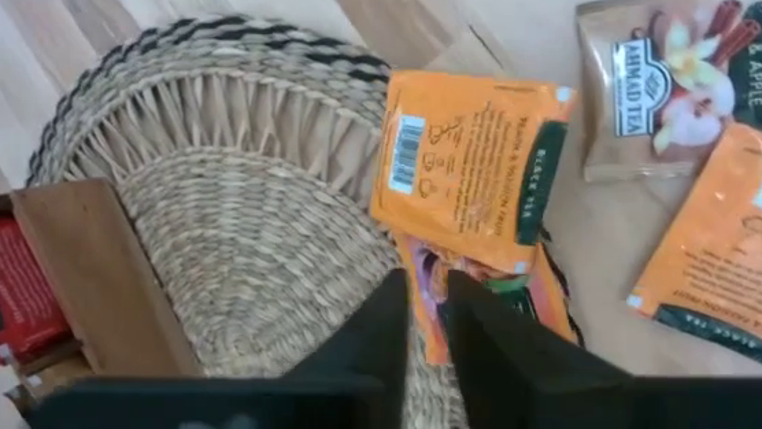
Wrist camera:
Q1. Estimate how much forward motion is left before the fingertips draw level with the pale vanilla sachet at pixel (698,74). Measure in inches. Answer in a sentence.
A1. Ignoring sideways offset, the pale vanilla sachet at pixel (698,74) is ahead of the fingertips along the gripper's axis by 2.3 in.

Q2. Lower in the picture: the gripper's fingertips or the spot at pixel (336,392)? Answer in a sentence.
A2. In the picture, the spot at pixel (336,392) appears lower than the gripper's fingertips.

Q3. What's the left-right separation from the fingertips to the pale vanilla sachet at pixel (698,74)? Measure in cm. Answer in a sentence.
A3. Compared with the fingertips, the pale vanilla sachet at pixel (698,74) sits off to the side by 9.5 cm right.

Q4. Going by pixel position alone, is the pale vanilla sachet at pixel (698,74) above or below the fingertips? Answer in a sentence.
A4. In the image, the pale vanilla sachet at pixel (698,74) is above the fingertips.

